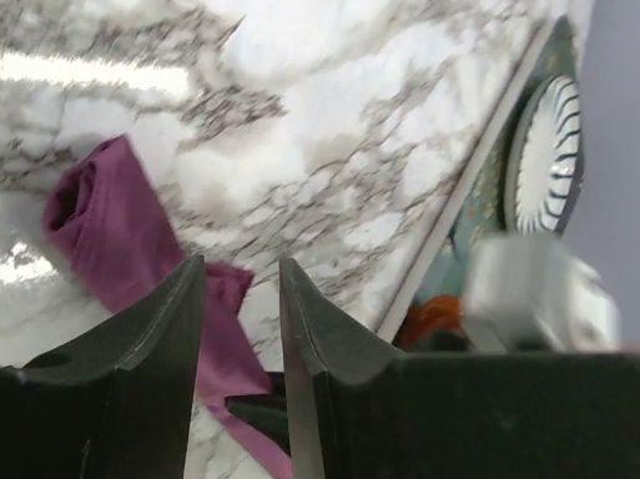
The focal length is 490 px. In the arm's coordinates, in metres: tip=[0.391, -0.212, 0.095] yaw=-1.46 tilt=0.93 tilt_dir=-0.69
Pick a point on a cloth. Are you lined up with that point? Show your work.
Cloth: at (104, 218)
Where the gripper would land, going straight down: (136, 223)
Error right in the image ≈ -0.013 m
Error up in the image ≈ 0.006 m
Image right, in the arm's axes = (cos(yaw), sin(yaw)) = (cos(-1.46), sin(-1.46)) = (0.111, -0.994)
Image up, in the arm's axes = (-sin(yaw), cos(yaw)) = (0.994, 0.111)
Move = error right · image right + error up · image up = -0.013 · (0.111, -0.994) + 0.006 · (0.994, 0.111) = (0.005, 0.014) m
New position = tip + move = (0.391, -0.212) + (0.005, 0.014) = (0.396, -0.198) m
Distance to move = √(0.005² + 0.014²) = 0.015 m
Lined up (within 0.02 m)? 0.015 < 0.02, so yes
